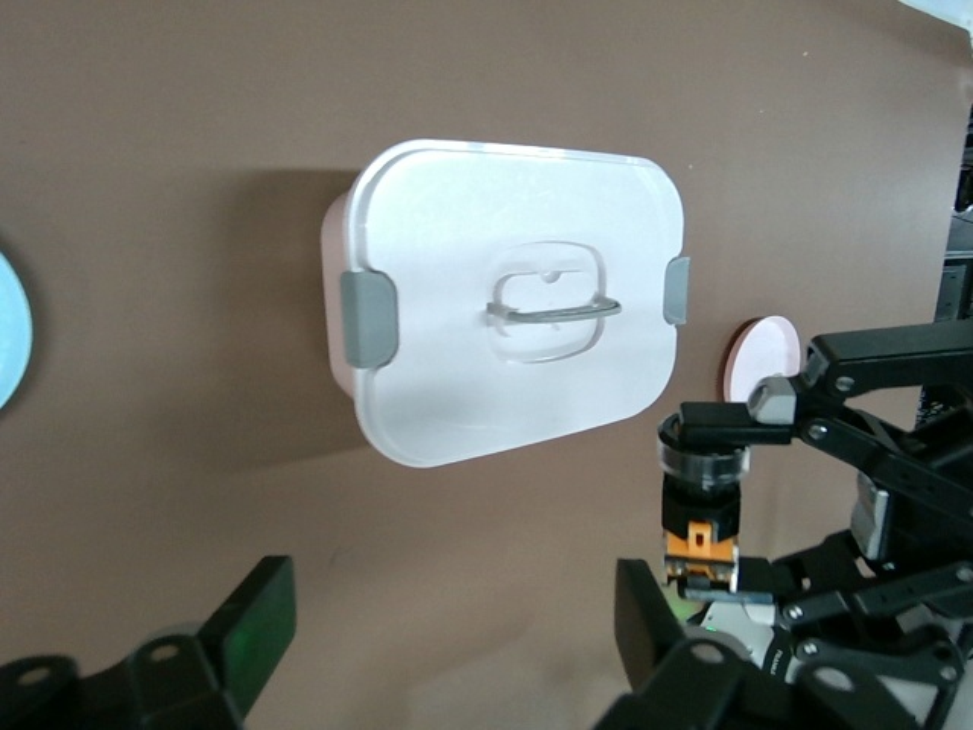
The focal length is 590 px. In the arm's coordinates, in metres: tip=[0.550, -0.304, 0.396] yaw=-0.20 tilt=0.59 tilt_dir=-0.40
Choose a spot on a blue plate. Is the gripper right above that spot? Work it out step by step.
Blue plate: pixel (15, 311)
Spot straight below the gripper: (214, 372)
Offset right in the image ≈ -0.123 m
Offset up in the image ≈ 0.061 m
Image right, in the arm's axes = (cos(yaw), sin(yaw)) = (cos(-0.20), sin(-0.20)) = (0.980, -0.199)
Image up, in the arm's axes = (-sin(yaw), cos(yaw)) = (0.199, 0.980)
Move = offset right · image right + offset up · image up = -0.123 · (0.980, -0.199) + 0.061 · (0.199, 0.980) = (-0.108, 0.084) m
New position = tip + move = (0.550, -0.304) + (-0.108, 0.084) = (0.442, -0.220) m
Distance to move = √((-0.108)² + 0.084²) = 0.137 m
Lined up (within 0.02 m)? 0.137 ≥ 0.02, so no
